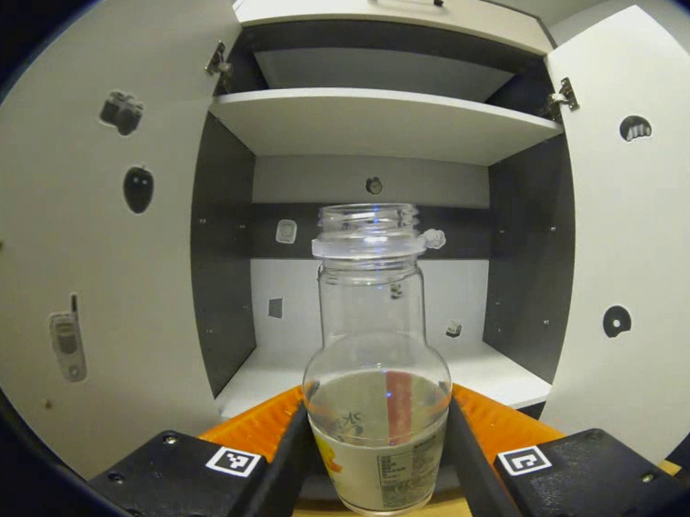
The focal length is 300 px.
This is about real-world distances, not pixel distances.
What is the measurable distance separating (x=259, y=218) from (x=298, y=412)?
512 millimetres

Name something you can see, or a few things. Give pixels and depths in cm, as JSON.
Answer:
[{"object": "shelf", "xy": [381, 122], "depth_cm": 39.1}]

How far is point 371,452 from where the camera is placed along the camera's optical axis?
0.091 meters

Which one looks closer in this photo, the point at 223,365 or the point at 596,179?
the point at 596,179

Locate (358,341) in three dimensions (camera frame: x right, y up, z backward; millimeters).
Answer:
(4, -34, -100)

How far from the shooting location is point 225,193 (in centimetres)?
42.5

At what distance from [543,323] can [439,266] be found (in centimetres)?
26.3

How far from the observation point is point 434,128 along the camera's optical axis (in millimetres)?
399

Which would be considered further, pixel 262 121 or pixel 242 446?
pixel 262 121

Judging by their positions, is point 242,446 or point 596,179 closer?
point 242,446

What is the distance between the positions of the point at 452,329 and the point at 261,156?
59.8 cm

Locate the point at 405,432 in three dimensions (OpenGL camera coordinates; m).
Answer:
(0.021, -0.077, -0.091)

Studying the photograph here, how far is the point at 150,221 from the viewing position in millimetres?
214

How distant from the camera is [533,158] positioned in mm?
403

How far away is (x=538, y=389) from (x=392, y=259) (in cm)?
43.2

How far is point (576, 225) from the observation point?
30.1 cm

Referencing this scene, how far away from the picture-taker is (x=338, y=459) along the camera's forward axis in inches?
3.88

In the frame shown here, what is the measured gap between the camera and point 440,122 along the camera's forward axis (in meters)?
0.373
